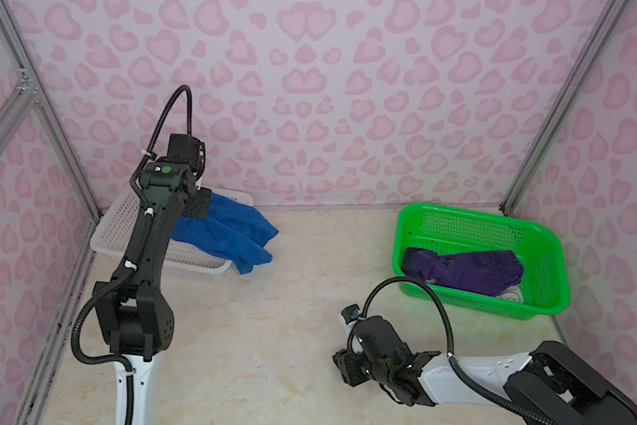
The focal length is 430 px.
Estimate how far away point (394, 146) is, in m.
1.121
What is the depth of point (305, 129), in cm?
107.5
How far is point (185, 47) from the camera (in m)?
0.925
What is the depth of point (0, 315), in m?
0.885
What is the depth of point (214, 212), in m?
1.027
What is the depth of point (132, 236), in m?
0.661
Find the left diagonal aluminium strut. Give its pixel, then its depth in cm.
(15, 104), 88.1 cm
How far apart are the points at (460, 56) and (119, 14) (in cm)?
72.1
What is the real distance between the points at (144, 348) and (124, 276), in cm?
11.6
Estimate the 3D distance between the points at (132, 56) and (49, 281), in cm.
56.5
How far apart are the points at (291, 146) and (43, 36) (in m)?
0.588
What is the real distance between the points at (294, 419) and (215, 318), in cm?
29.2
